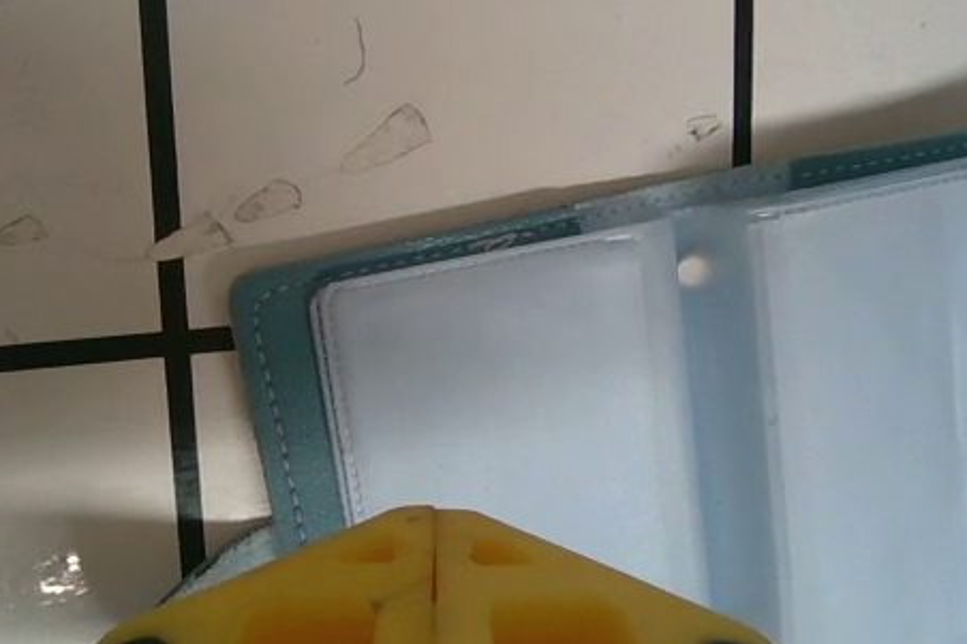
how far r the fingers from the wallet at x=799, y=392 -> ~8.6cm
